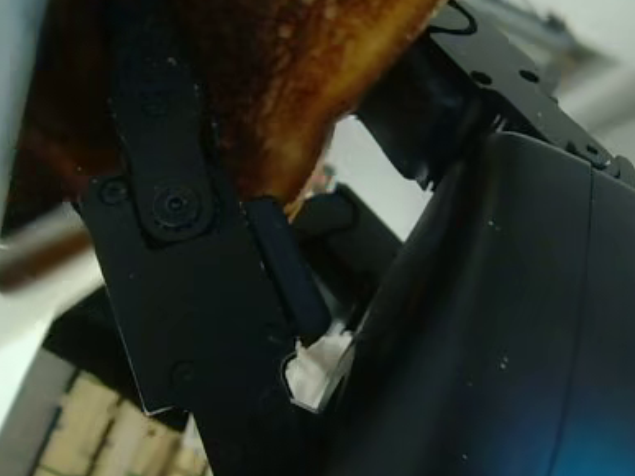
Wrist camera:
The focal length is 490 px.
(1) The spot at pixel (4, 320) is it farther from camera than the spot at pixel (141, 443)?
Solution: no
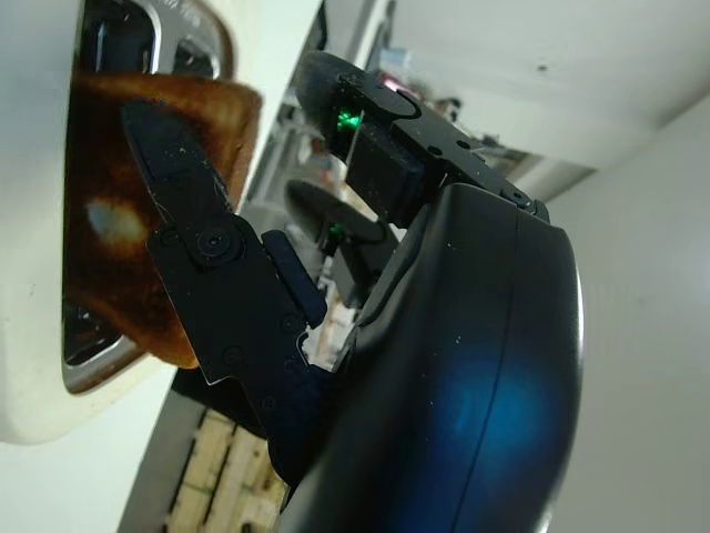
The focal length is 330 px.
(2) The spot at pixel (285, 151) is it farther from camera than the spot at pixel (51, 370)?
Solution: yes
